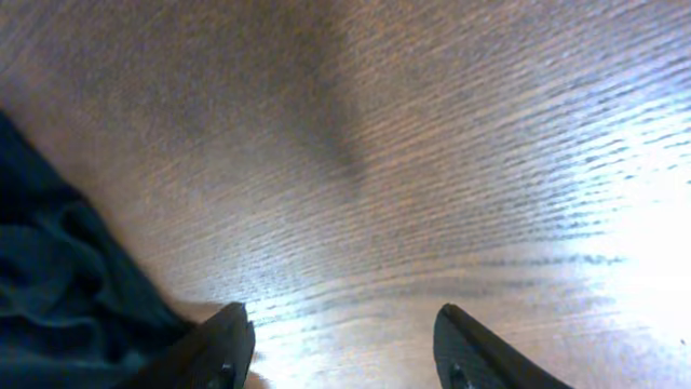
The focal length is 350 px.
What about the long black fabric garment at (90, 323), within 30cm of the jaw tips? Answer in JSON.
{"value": true}

